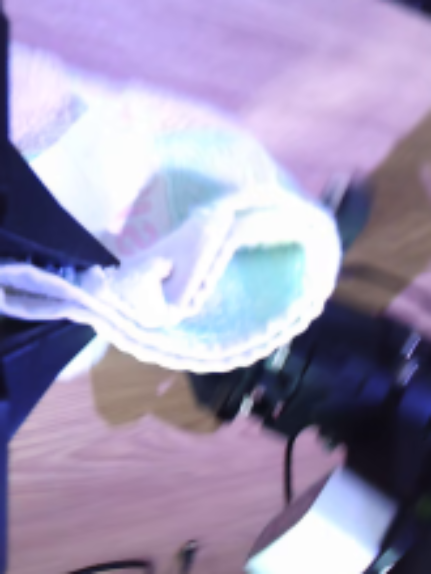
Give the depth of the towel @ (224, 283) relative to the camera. Close to 144 millimeters.
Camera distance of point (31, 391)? Around 85 millimeters.
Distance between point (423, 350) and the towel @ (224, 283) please My estimate is 110 millimeters.
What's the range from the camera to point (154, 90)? Looks like 194 millimeters.
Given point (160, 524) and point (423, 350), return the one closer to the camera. Point (423, 350), by the look of it.
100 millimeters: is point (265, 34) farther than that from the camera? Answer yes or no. Yes
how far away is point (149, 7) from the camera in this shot Maybe 177 millimeters.
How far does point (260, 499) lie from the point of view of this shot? Approximately 434 millimeters.
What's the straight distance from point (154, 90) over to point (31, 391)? Roughly 148 millimeters.
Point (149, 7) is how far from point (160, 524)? My estimate is 357 millimeters.
